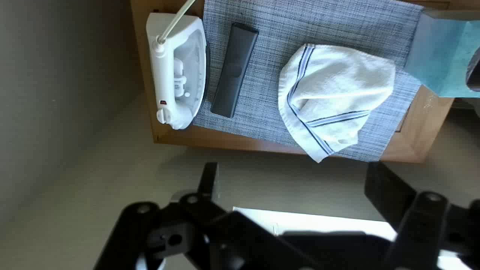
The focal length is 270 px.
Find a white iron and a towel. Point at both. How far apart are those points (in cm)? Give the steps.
White iron: at (185, 51), depth: about 51.0 cm
Towel: at (335, 81), depth: about 53.7 cm
Gap in the image plane: about 29.2 cm
Depth gap = 53.7 - 51.0 = 2.7 cm
Distance = sqrt(gap in the image plane^2 + depth gap^2) = sqrt(29.2^2 + 2.7^2) = 29.3 cm
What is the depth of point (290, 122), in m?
0.605
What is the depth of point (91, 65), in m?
0.761
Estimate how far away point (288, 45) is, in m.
0.535
